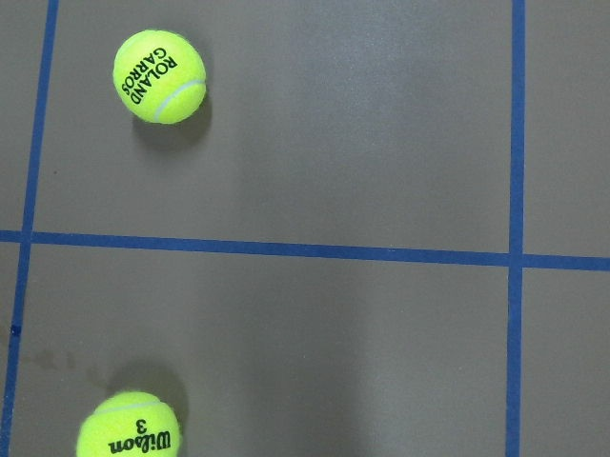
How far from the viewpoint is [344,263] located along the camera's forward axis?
0.349 metres

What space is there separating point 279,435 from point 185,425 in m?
0.077

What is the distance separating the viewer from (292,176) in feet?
1.180

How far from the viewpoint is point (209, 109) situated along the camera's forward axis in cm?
37.2

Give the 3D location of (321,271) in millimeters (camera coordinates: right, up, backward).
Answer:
(13, -36, -351)

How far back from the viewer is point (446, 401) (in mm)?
332

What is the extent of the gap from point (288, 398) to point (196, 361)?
0.261 feet

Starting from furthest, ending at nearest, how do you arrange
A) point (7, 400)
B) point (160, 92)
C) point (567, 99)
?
point (7, 400) > point (567, 99) > point (160, 92)

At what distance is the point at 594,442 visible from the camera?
0.318 meters

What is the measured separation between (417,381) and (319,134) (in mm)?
209

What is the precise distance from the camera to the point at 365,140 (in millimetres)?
355

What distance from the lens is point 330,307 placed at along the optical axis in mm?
348

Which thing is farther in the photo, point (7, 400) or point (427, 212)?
point (7, 400)

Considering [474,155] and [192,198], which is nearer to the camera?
[474,155]

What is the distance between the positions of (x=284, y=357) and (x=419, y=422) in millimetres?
114

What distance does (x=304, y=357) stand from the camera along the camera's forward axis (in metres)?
0.347

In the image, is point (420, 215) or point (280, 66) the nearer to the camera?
point (420, 215)

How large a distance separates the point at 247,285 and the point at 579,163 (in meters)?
0.275

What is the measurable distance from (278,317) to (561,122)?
0.881 feet

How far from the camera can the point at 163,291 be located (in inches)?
14.29

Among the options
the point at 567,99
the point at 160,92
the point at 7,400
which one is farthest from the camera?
the point at 7,400

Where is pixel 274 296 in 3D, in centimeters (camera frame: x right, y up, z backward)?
(-2.4, -5.6, -35.3)

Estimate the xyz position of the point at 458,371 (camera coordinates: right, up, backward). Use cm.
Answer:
(11.7, -11.0, -33.3)
